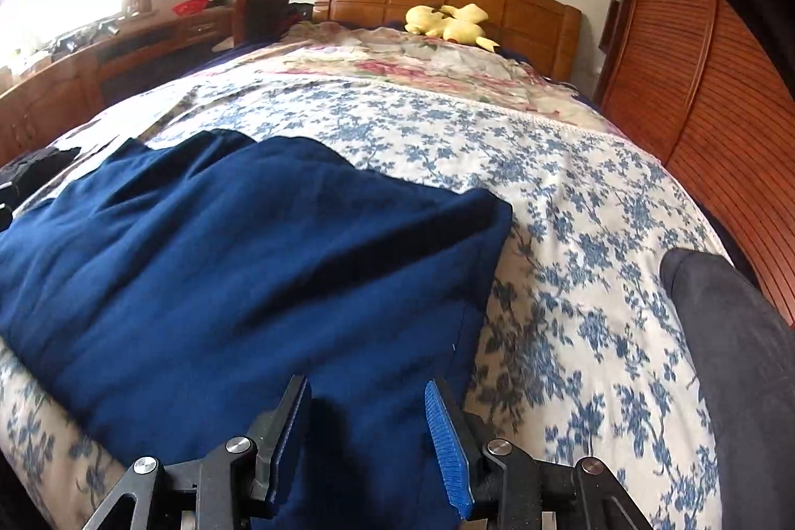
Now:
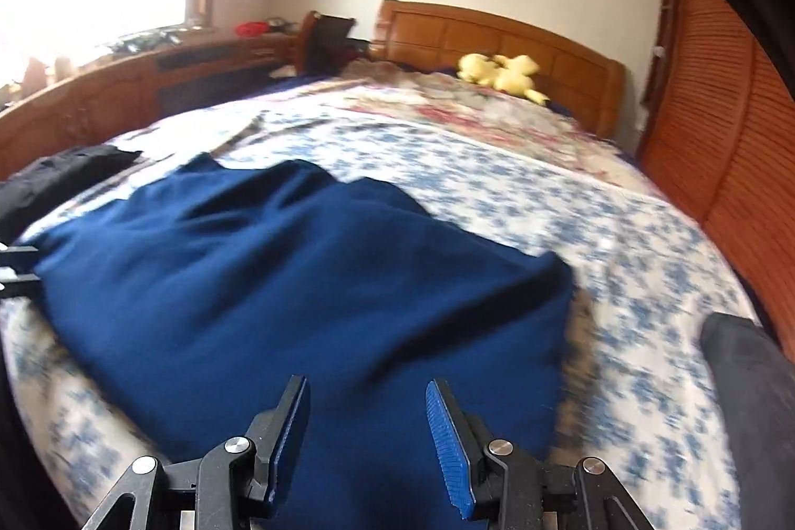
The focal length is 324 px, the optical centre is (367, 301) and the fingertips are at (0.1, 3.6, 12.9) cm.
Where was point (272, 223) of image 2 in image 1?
[176, 194]
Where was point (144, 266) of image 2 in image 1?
[65, 259]
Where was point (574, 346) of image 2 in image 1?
[510, 288]
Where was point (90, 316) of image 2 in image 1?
[21, 314]
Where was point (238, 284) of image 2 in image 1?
[146, 259]
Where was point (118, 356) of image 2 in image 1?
[44, 346]
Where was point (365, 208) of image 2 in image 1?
[266, 165]
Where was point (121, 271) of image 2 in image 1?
[46, 267]
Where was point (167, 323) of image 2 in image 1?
[83, 308]
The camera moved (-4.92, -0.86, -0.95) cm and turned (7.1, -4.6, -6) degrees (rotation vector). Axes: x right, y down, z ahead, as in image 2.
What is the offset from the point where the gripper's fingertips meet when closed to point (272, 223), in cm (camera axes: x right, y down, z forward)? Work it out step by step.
Match in image 1: (176, 194)
Lens distortion: too large to triangulate
Depth by eye ~ 23.9 cm
Right of the camera ~ -7.4 cm
Down from the camera ~ -6.1 cm
From the fingertips = (right, down, depth) - fingertips = (-7.4, -6.1, 23.9) - (0.1, 3.6, 12.9) = (-7.5, -9.7, 11.0) cm
Would closing now pinch that exact spot? no
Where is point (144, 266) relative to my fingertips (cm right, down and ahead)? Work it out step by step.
Match in image 1: (65, 259)
Lens distortion: too large to triangulate
Depth by eye ~ 20.4 cm
Right of the camera ~ -17.1 cm
Down from the camera ~ -2.6 cm
From the fingertips = (right, down, depth) - fingertips = (-17.1, -2.6, 20.4) - (0.1, 3.6, 12.9) = (-17.2, -6.2, 7.5) cm
Would closing now pinch that exact spot? no
